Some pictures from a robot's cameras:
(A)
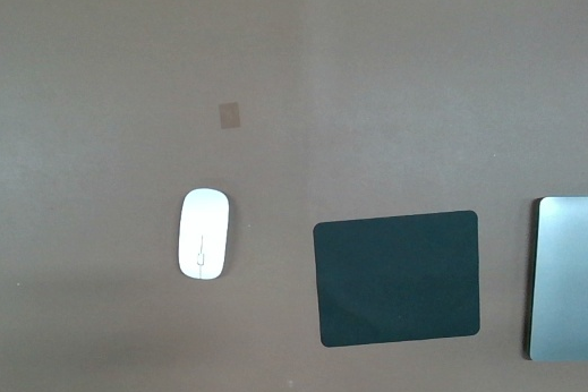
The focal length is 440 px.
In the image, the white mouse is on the left.
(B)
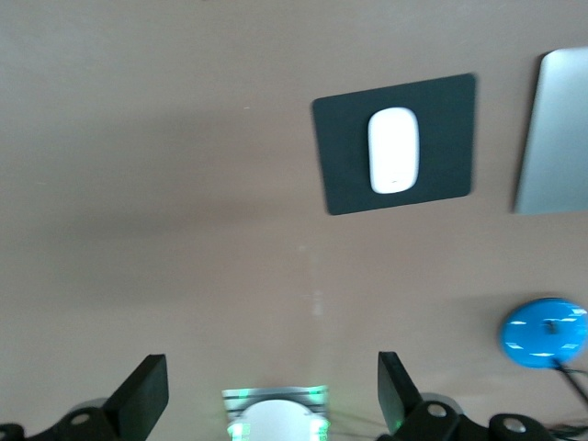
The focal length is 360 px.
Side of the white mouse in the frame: right.
